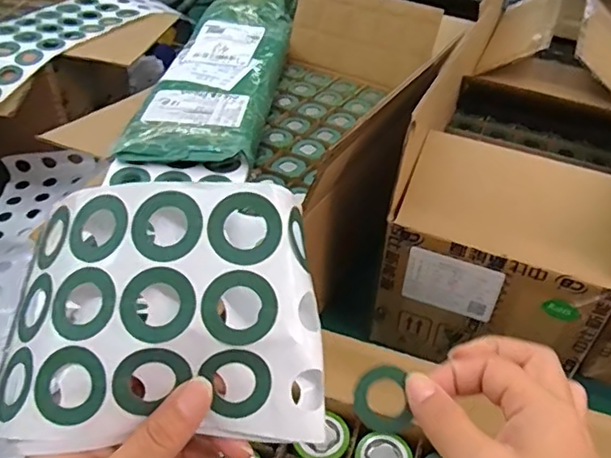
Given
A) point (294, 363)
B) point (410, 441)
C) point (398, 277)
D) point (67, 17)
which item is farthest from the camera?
point (67, 17)

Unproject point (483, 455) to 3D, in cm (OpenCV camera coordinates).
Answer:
(6.8, 8.7, 20.1)

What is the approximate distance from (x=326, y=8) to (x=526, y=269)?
1.349ft

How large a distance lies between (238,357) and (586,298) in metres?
0.304

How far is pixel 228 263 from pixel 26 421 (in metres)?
0.106

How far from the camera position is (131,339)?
0.231 meters

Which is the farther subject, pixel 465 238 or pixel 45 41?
pixel 45 41

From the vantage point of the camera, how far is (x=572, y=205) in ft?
1.443

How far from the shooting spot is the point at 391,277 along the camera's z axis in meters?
0.489

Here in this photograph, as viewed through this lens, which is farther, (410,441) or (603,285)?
(603,285)

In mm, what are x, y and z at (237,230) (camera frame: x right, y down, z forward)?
(-33, 1, 273)

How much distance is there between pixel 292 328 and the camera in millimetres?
237

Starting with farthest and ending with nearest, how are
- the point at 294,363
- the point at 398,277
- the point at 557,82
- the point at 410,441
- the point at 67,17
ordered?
the point at 67,17 > the point at 557,82 > the point at 398,277 > the point at 410,441 > the point at 294,363

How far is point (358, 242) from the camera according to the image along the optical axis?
22.14 inches

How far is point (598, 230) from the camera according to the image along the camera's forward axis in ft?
1.386

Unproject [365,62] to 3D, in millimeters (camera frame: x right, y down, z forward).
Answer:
(73, -200, 660)

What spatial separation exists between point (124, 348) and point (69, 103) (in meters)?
0.600

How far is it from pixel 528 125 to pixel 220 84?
33.6 cm

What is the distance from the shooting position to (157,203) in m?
0.249

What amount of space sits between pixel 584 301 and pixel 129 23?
647 mm

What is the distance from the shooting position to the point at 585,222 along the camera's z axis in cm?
42.9

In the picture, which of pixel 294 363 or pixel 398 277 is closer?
pixel 294 363

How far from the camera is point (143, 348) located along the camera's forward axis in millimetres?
230
